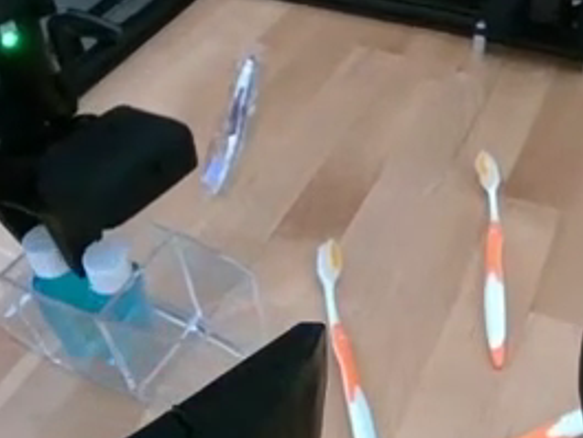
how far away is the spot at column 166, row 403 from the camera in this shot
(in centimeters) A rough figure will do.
The depth is 43 cm.

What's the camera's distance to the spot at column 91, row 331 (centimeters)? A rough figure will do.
Roughly 42 cm from the viewpoint.

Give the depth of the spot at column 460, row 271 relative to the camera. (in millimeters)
About 479 mm from the camera.

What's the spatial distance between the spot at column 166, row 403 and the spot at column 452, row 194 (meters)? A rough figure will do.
I get 0.26 m.

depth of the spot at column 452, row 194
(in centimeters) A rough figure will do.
Roughly 53 cm from the viewpoint.

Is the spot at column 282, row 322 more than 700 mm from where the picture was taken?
No.

